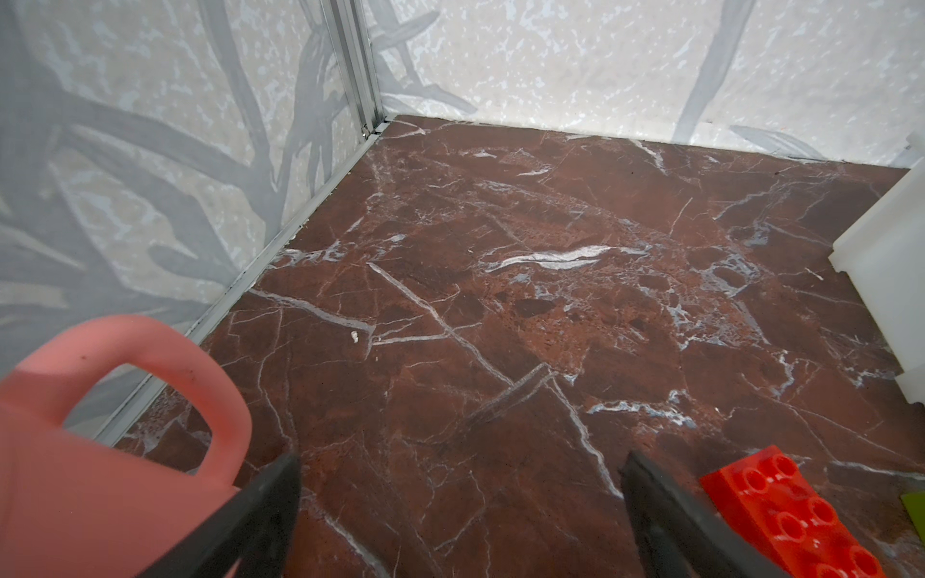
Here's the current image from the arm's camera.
In its own frame, the gripper should go toward the red brick near column 790, row 516 by 5.4 in right and 2.0 in down.
To be level with the red brick near column 790, row 516, the gripper must still advance 0.7 in.
